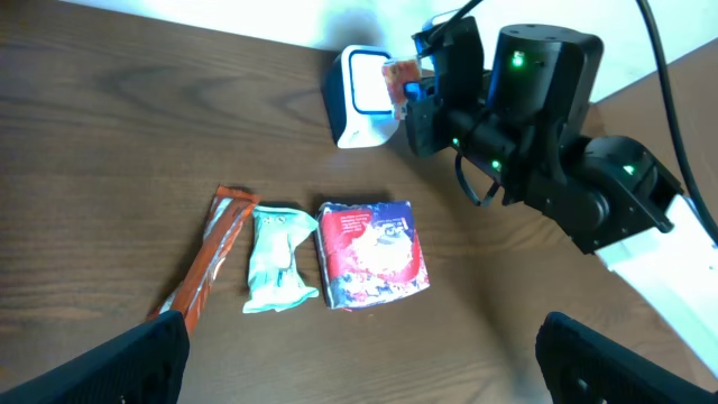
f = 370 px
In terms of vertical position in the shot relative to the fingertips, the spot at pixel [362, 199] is further up.
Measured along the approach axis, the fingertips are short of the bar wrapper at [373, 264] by 286 mm.
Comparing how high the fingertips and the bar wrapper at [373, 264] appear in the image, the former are lower.
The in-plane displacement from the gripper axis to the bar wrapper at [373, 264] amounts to 13 mm to the right and 184 mm down.
